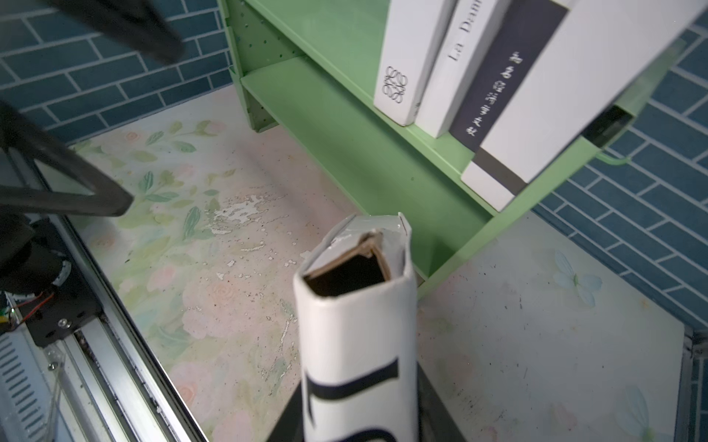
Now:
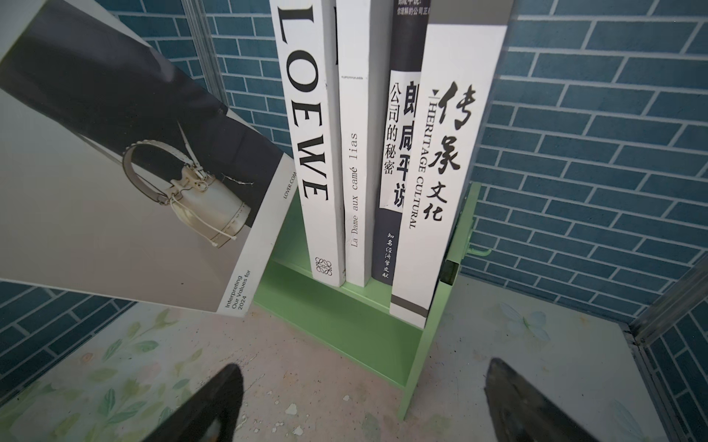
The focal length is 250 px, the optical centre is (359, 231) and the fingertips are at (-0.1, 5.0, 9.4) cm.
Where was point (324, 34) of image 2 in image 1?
out of view
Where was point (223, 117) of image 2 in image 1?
out of view
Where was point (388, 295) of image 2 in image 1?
[463, 159]
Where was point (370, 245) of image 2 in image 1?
[474, 68]
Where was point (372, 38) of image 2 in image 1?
out of view
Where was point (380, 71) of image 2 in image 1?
out of view
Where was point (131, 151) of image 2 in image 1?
out of view
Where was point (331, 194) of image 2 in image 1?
out of view
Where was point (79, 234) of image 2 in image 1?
out of view
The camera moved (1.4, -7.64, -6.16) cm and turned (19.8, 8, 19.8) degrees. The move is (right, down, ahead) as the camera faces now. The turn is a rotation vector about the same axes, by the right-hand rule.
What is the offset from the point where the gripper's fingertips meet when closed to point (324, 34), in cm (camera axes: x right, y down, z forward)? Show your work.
Same point in image 1: out of view, so can't triangulate
Estimated depth: about 17.3 cm
Right of the camera: about -2.5 cm
Down from the camera: about -12.8 cm
Offset = (right, down, depth) - fingertips = (-2.5, -12.8, 17.3) - (-0.1, 5.0, 9.4) = (-2.4, -17.8, 7.9) cm
Would the fingertips close on that exact spot? no
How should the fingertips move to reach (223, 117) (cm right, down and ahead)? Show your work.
Same point in image 1: out of view, so can't triangulate
Estimated depth: about 23.0 cm
Right of the camera: about -12.6 cm
Down from the camera: about -9.8 cm
Offset = (right, down, depth) - fingertips = (-12.6, -9.8, 23.0) - (-0.1, 5.0, 9.4) = (-12.5, -14.8, 13.6) cm
Would the fingertips close on that exact spot? no
